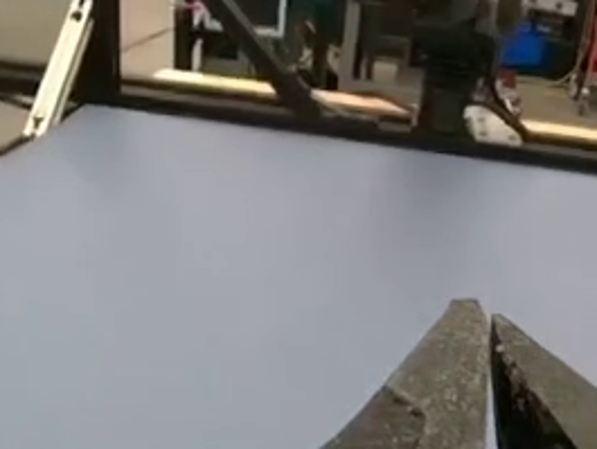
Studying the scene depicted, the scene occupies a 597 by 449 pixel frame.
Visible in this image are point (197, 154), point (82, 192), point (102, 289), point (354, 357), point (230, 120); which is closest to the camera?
point (354, 357)

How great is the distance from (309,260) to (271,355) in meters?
0.11

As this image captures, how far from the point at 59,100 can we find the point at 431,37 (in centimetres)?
36.2

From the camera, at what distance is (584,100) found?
336.4 cm

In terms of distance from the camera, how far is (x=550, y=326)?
1.467ft

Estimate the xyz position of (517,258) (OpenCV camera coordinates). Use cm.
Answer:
(16.4, 2.5, 53.2)

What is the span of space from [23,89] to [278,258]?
0.45 m

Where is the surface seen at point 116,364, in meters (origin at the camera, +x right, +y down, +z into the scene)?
(-0.090, 0.071, 0.390)

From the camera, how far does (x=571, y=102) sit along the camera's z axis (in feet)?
11.06

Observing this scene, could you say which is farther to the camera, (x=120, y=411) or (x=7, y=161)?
(x=7, y=161)

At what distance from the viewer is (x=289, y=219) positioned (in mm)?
568

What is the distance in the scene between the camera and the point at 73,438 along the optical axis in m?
0.34

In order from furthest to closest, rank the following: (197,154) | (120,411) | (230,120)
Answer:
1. (230,120)
2. (197,154)
3. (120,411)

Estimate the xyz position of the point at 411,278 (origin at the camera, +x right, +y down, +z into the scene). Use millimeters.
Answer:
(78, 37, 492)

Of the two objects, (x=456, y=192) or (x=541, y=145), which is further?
(x=541, y=145)

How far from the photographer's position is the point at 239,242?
526 millimetres

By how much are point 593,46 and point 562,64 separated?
6.84 inches

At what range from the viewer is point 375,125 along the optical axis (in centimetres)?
74.5

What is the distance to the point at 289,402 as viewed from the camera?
14.45 inches

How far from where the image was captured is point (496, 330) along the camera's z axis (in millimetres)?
92

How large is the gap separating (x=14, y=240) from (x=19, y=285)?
0.207ft

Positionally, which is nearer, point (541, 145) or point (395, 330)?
point (395, 330)
